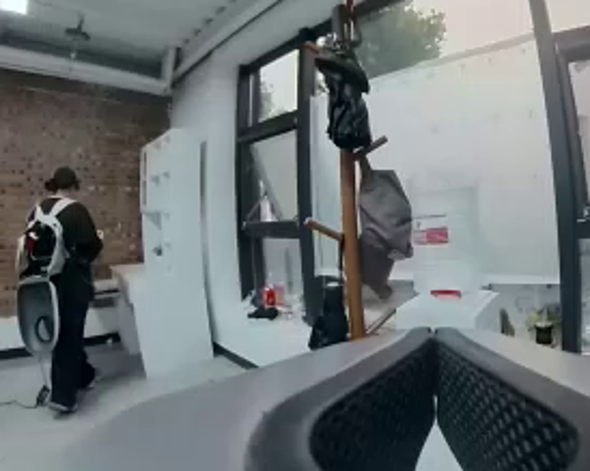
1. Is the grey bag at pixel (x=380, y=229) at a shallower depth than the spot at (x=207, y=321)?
Yes.
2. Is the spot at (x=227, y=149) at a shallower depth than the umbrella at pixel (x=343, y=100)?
No.
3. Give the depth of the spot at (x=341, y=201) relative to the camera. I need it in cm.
Roughly 68.5 centimeters.
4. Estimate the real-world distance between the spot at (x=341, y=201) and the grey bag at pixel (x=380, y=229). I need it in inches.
Roughly 4.0 inches.
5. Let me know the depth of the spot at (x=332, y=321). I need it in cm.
Roughly 67.8 centimeters.
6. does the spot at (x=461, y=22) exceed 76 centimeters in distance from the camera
Yes.
